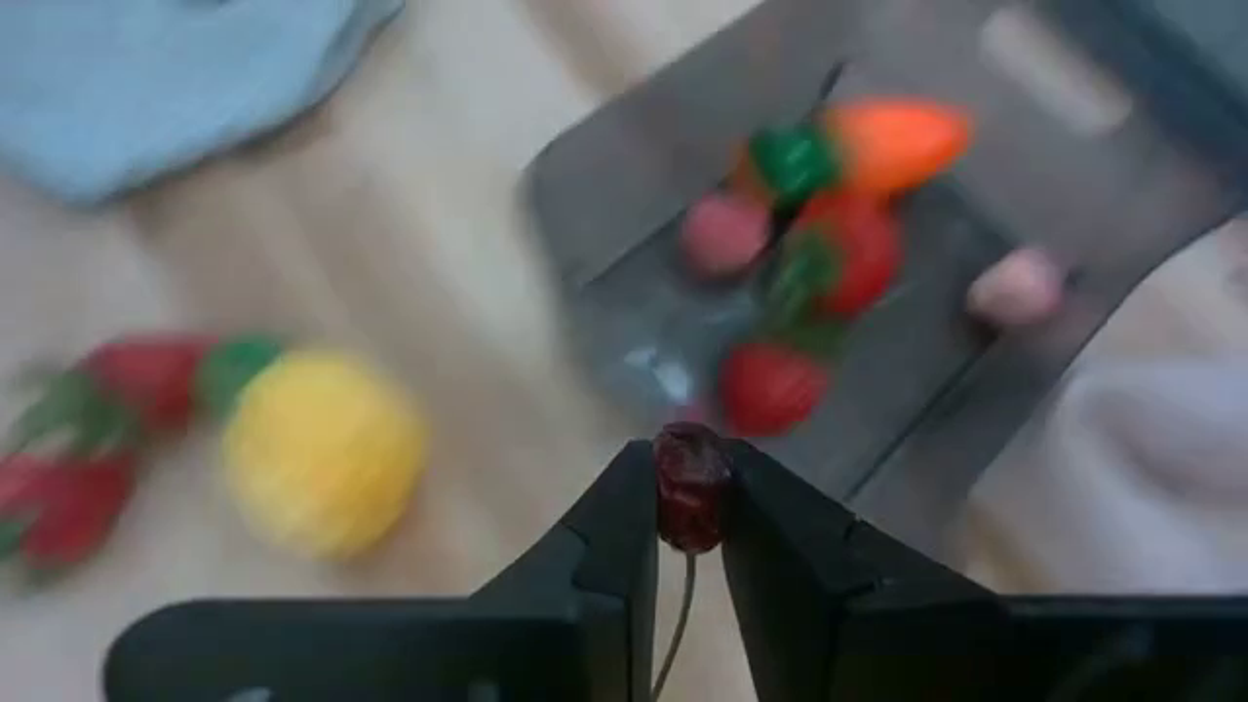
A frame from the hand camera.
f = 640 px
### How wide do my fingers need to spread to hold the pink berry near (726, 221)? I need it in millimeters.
Around 30 millimeters across.

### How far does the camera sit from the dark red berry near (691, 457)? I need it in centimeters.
The depth is 9.6 centimeters.

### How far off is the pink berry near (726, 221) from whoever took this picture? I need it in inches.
Approximately 8.9 inches.

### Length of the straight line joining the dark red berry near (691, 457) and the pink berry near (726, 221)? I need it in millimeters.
145 millimeters

